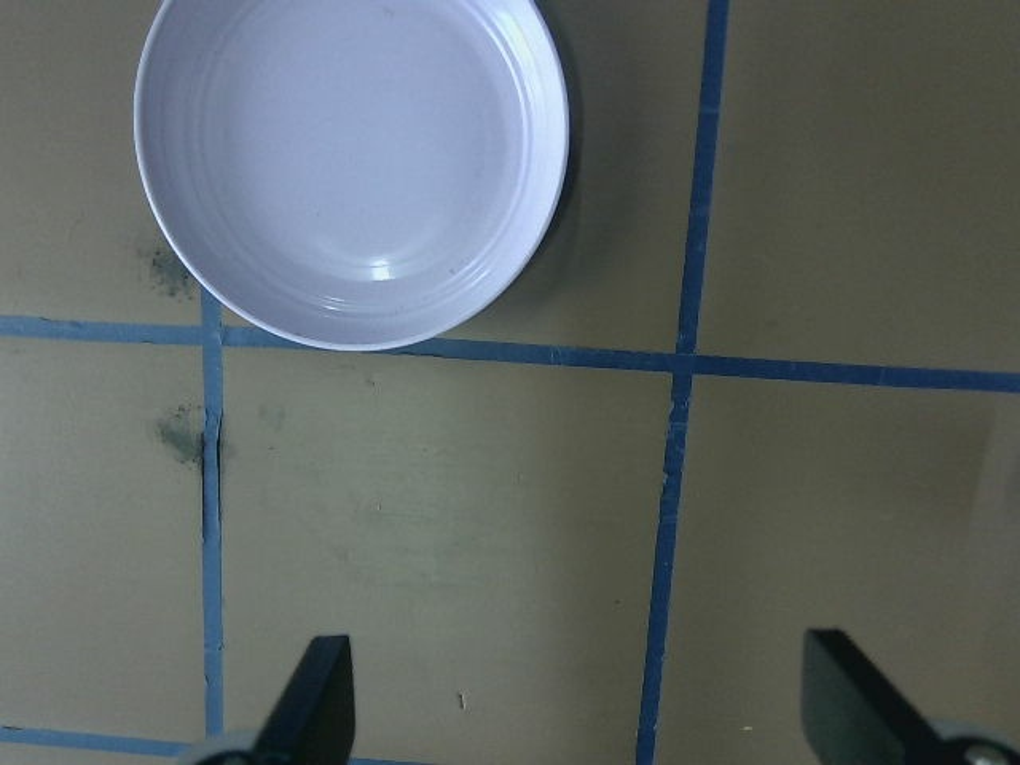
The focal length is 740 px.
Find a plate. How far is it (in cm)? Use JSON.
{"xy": [353, 160], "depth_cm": 35.8}
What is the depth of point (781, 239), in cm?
35.8
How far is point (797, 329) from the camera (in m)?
0.365
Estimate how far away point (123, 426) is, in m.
0.389
